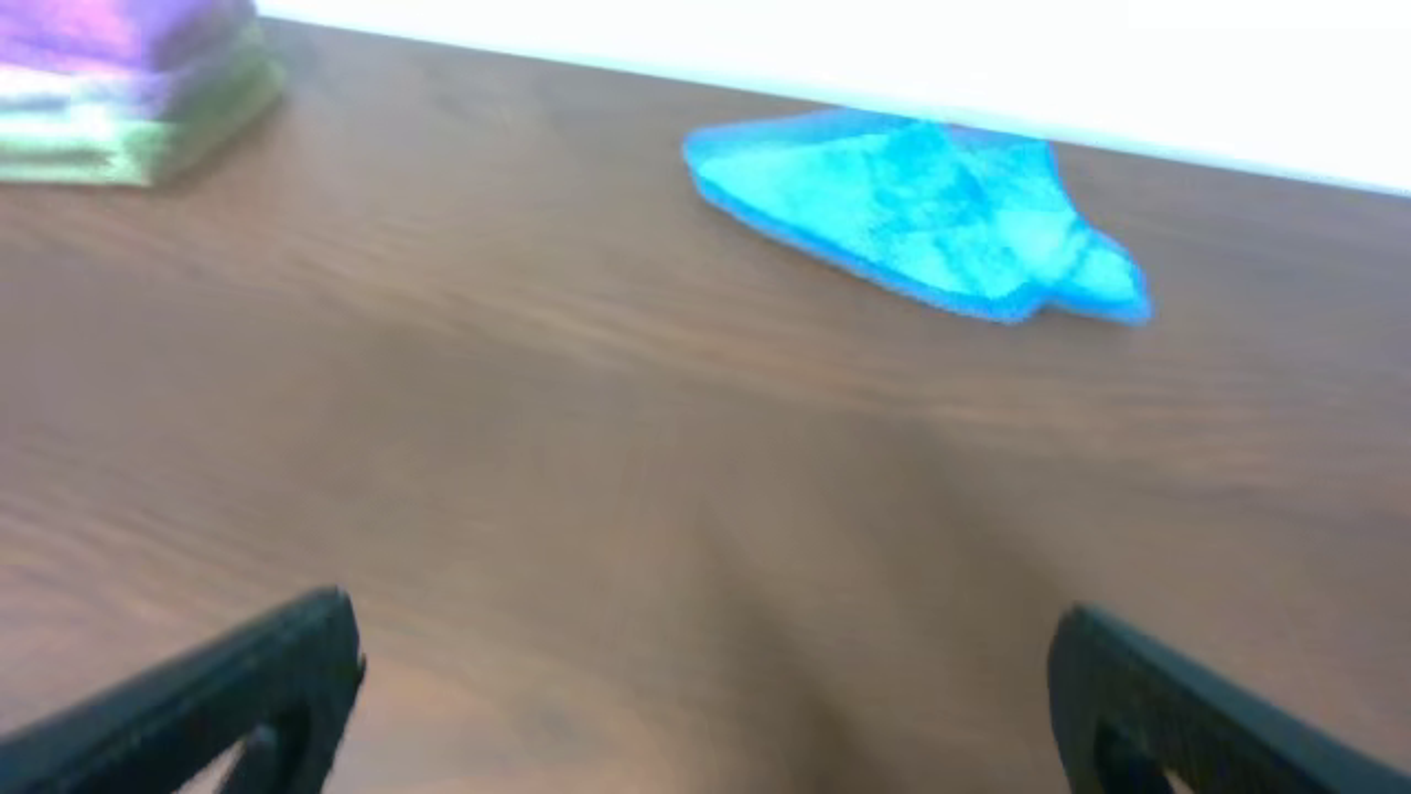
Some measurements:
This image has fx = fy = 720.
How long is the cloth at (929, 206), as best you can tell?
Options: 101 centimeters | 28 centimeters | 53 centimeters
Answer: 28 centimeters
